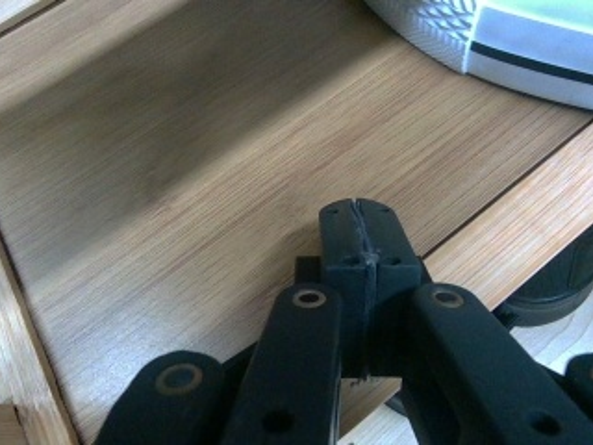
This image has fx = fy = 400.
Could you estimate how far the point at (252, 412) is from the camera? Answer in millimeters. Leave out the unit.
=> 50
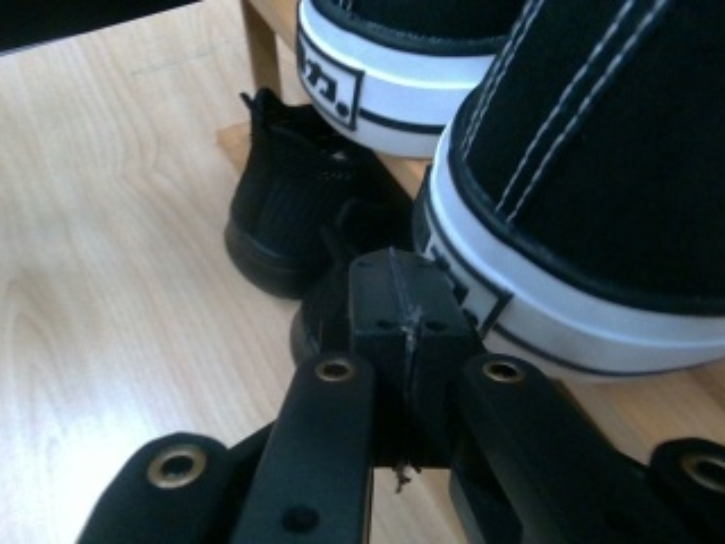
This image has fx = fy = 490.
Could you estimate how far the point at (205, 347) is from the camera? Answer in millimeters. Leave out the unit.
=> 303
